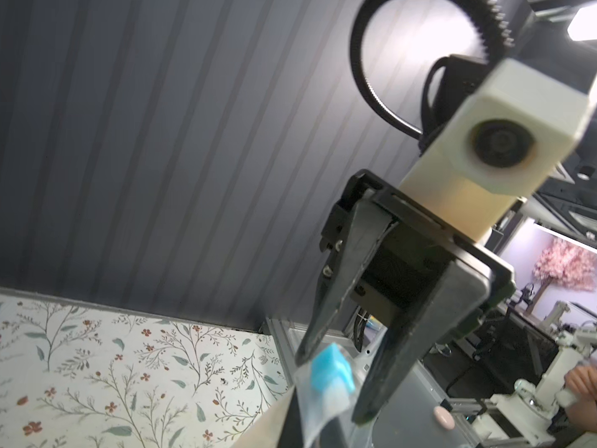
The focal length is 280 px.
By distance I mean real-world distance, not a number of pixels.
the point at (310, 387) distance from the point at (491, 262): 0.121 metres
the point at (566, 416) vs the point at (544, 125) closest: The point at (544, 125)
the point at (195, 57) camera depth: 0.486 metres
the point at (310, 387) compared to the point at (491, 262), nearer: The point at (310, 387)
